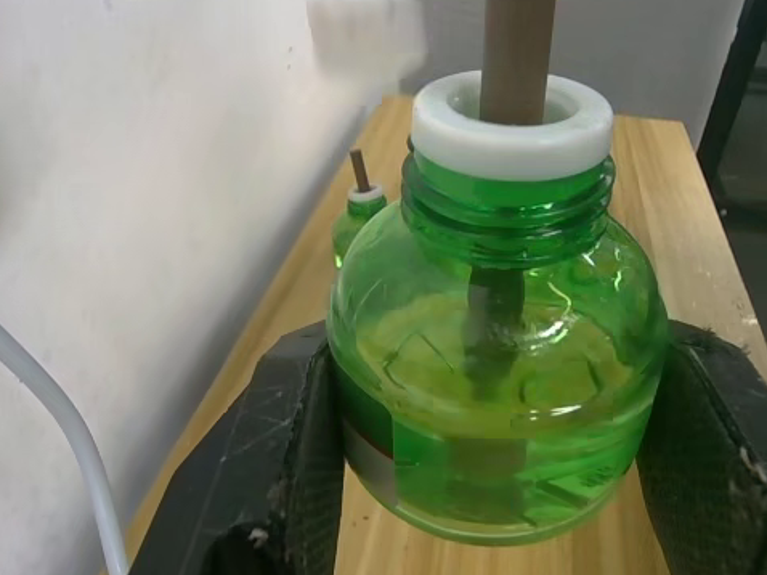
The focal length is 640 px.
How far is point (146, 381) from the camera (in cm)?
30.7
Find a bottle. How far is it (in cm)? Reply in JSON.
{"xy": [499, 323], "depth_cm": 7.1}
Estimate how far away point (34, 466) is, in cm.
23.8
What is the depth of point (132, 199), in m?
0.28
